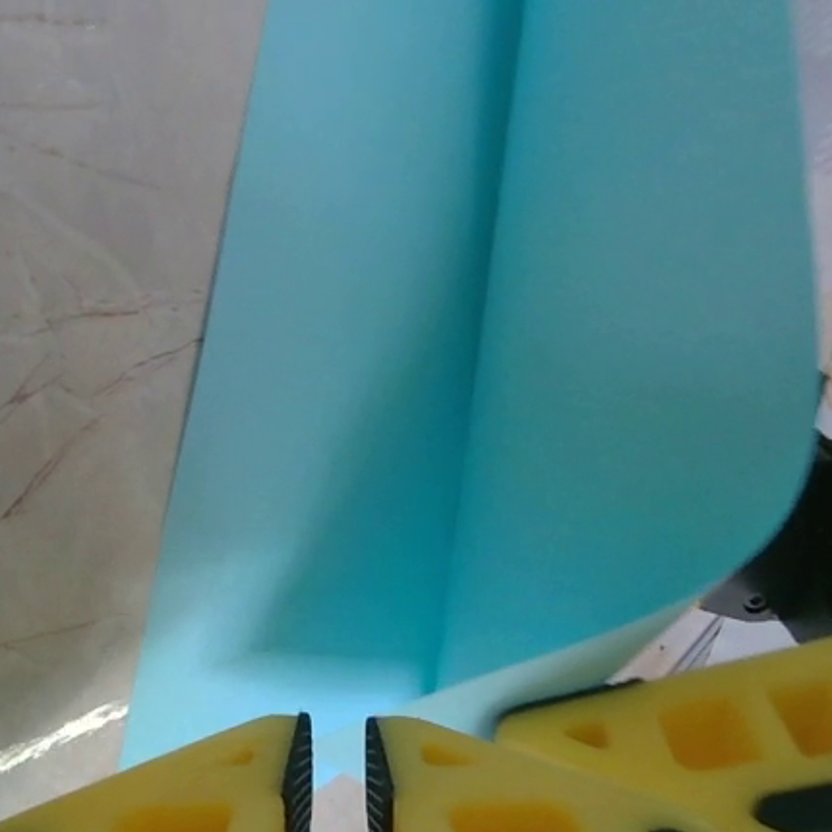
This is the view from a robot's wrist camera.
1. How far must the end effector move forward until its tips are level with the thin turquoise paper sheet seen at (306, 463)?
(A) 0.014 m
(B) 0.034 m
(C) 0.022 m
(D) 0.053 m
B
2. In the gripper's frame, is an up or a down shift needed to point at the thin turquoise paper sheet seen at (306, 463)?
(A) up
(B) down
A
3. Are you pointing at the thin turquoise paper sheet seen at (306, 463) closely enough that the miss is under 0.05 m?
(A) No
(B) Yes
B
